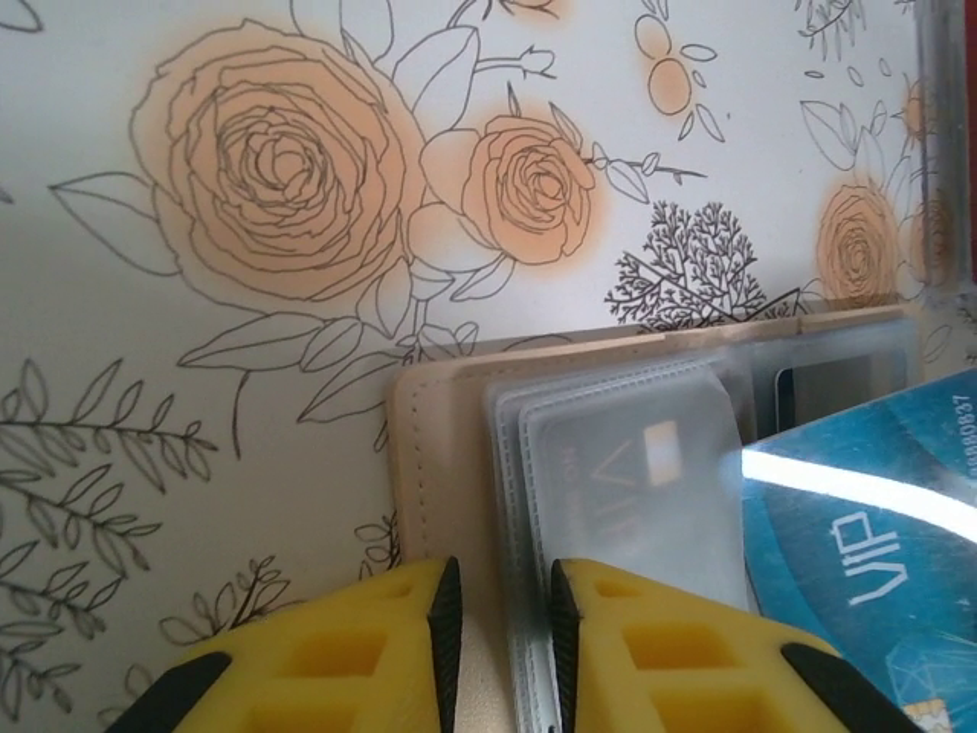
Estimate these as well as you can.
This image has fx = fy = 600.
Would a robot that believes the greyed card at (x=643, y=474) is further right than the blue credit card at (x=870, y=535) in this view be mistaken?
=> Yes.
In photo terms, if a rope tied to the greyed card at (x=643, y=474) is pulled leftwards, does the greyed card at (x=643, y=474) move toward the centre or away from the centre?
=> Toward the centre.
